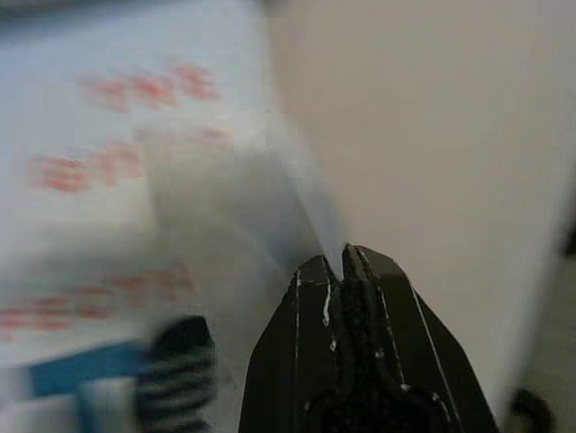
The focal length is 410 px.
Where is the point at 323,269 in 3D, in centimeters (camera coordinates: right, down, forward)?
(0.8, 1.1, 8.5)

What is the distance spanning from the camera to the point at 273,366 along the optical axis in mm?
63

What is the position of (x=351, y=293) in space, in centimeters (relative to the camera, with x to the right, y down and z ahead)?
(1.2, 1.5, 7.6)

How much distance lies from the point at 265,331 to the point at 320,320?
10 mm

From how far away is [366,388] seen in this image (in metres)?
0.064

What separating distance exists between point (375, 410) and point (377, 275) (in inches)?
1.02

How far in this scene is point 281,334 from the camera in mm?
68

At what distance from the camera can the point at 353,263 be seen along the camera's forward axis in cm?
8.5

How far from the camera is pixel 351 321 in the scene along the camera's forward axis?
7.8 cm

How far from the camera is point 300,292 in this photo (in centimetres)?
7.5

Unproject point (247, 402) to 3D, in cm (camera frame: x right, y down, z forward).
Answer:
(-0.6, 2.9, 6.2)

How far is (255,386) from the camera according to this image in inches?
2.45

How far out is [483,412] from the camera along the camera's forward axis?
0.058m

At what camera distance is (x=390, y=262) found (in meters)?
0.090

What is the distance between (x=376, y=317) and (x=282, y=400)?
0.022 m
